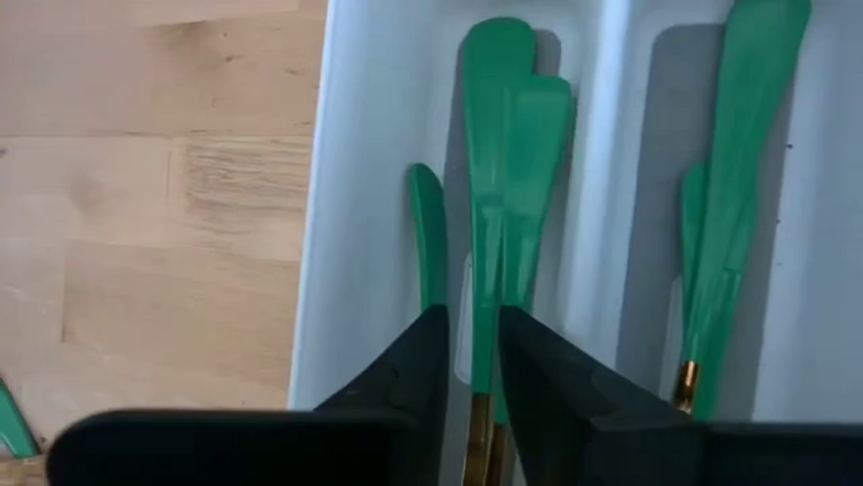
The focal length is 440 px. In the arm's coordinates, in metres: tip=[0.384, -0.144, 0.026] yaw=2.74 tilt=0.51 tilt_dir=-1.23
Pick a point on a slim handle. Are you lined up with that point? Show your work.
Slim handle: at (428, 231)
Where the gripper would land: (484, 314)
Gap right in the image ≈ -0.016 m
Gap up in the image ≈ 0.023 m
Image right, in the arm's axes = (cos(yaw), sin(yaw)) = (cos(2.74), sin(2.74)) = (-0.920, 0.391)
Image up, in the arm's axes = (-sin(yaw), cos(yaw)) = (-0.391, -0.920)
Move = gap right × image right + gap up × image up = -0.016 × (-0.920, 0.391) + 0.023 × (-0.391, -0.920) = (0.006, -0.027) m
Target = tip + move = (0.384, -0.144) + (0.006, -0.027) = (0.390, -0.171) m
Distance to move = √(0.006² + (-0.027)²) = 0.028 m
Lined up (within 0.02 m)? 0.028 ≥ 0.02, so no
